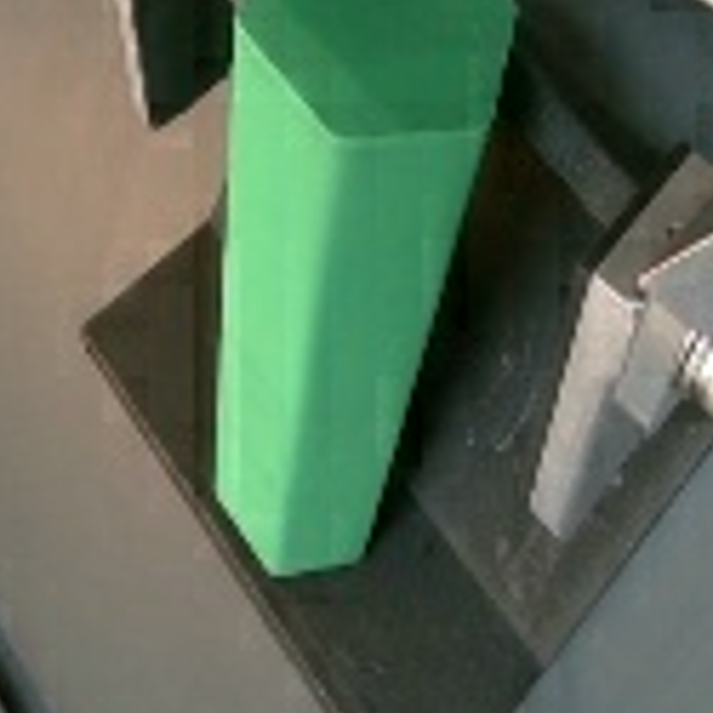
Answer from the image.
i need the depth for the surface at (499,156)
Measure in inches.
Approximately 7.7 in.
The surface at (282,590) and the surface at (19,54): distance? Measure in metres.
About 0.162 m, straight-line.
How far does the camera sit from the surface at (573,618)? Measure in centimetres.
19.3 cm from the camera.
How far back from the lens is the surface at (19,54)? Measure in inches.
About 10.9 in from the camera.
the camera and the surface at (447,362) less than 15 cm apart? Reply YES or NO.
NO
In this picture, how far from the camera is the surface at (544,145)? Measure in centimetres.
Approximately 13.7 cm.
